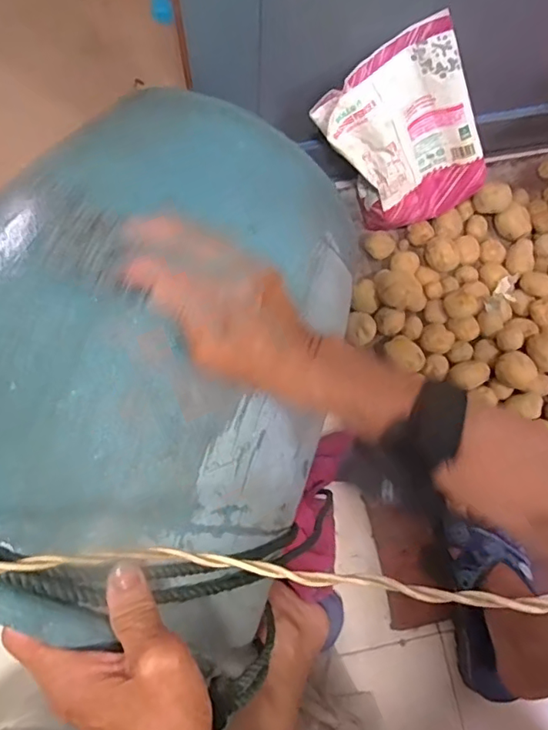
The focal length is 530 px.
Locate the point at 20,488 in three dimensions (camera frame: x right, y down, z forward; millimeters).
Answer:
(-131, 64, 274)

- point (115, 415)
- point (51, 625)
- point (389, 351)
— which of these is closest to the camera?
point (51, 625)

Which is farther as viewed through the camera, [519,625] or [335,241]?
[519,625]

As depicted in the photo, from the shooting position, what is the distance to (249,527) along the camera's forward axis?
1.146 feet

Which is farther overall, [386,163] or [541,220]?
[541,220]

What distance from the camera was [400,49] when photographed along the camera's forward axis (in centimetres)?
50.8

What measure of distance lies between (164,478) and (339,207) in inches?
10.96

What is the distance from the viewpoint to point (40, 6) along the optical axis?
2.424 ft

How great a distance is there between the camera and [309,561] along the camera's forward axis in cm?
57.8

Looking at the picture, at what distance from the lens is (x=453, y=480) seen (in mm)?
293

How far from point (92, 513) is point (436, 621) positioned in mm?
490

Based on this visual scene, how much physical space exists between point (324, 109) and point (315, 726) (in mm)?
649

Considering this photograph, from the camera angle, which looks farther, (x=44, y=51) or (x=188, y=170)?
(x=44, y=51)

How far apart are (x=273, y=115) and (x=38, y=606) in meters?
0.57

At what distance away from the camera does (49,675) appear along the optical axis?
9.76 inches

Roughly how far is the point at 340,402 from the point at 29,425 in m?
0.17

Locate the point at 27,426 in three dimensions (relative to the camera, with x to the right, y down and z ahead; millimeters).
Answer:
(-132, 33, 284)

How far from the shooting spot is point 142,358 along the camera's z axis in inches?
12.18

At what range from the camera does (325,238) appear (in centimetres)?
43.0

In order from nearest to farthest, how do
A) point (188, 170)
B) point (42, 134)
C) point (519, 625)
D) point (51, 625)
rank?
point (51, 625)
point (188, 170)
point (519, 625)
point (42, 134)

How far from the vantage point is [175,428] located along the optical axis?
0.31 meters

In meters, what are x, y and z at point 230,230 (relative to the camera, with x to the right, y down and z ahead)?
(-0.031, -0.095, 0.372)

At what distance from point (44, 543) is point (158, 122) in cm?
29.7
